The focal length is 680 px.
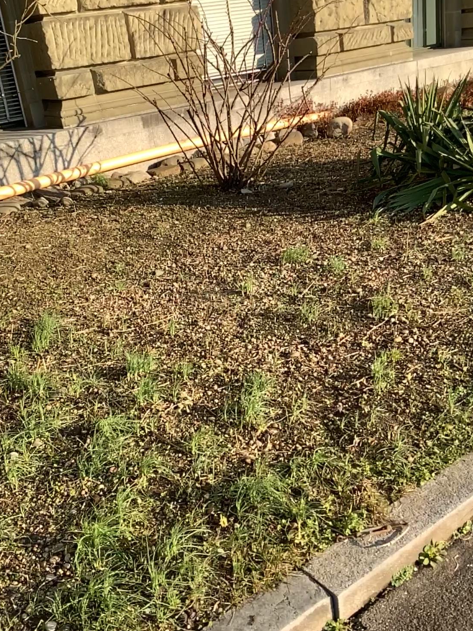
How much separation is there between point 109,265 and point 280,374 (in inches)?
69.7

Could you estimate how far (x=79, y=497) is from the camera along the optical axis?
2252 mm

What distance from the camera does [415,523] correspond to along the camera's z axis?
6.63 feet

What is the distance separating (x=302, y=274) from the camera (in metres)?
3.91

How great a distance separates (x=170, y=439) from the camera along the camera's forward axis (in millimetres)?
2469

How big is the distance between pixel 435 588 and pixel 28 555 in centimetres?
118

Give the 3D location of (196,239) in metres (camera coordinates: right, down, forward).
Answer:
(-0.27, -0.52, 4.63)

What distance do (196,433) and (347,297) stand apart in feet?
4.60

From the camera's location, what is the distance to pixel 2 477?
2362mm

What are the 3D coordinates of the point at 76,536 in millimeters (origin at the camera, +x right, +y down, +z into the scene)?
(-483, 667, 2077)

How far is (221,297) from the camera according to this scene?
3.70 m

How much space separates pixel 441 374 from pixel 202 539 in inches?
49.7

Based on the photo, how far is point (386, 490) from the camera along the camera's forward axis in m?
2.16

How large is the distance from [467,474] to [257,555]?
2.48ft

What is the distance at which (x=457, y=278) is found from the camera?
365 centimetres

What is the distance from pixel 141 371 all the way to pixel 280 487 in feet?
3.14

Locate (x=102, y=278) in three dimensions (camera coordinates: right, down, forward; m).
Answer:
(-0.79, -0.22, 4.04)

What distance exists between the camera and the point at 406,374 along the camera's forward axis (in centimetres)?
279
